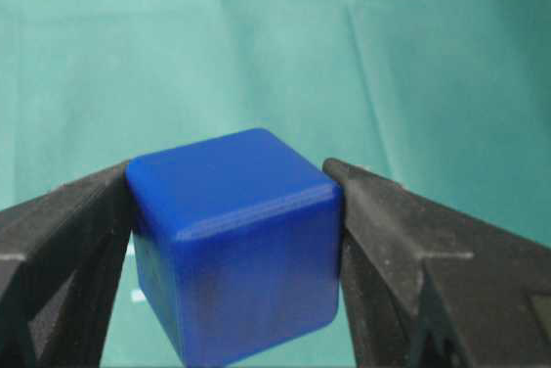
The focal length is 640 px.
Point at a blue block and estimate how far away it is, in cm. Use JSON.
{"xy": [236, 238], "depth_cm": 11.8}
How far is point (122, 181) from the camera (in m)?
0.130
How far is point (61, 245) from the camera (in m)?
0.096
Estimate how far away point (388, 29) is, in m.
0.444
